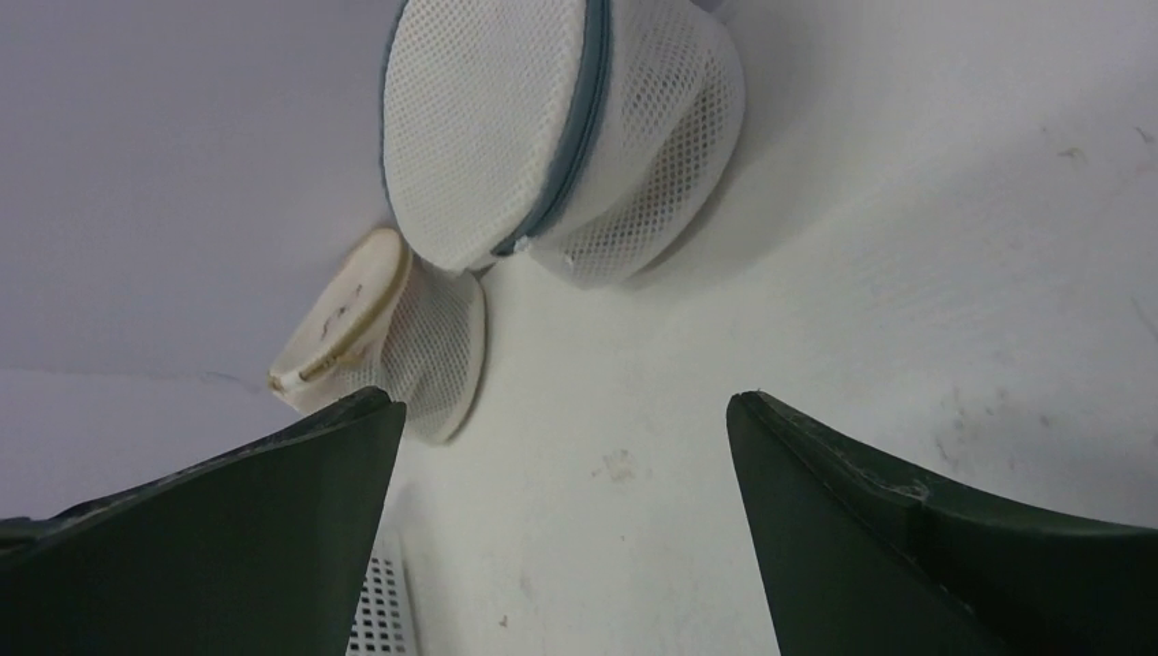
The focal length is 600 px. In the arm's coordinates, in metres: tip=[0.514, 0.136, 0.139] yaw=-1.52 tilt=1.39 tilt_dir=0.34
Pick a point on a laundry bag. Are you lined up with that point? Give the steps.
Laundry bag: at (564, 101)
Where the gripper would land if lowered vertically: (856, 443)
Error right in the image: about -0.013 m
Error up in the image: about 0.107 m
Image right, in the arm's axes = (cos(yaw), sin(yaw)) = (cos(-1.52), sin(-1.52)) = (0.051, -0.999)
Image up, in the arm's axes = (-sin(yaw), cos(yaw)) = (0.999, 0.051)
Move = error right * image right + error up * image up = -0.013 * (0.051, -0.999) + 0.107 * (0.999, 0.051) = (0.106, 0.018) m
Target = tip + move = (0.514, 0.136) + (0.106, 0.018) = (0.620, 0.154) m
Distance to move = sqrt(0.106^2 + 0.018^2) = 0.108 m
Lined up (within 0.02 m)? 0.108 >= 0.02, so no
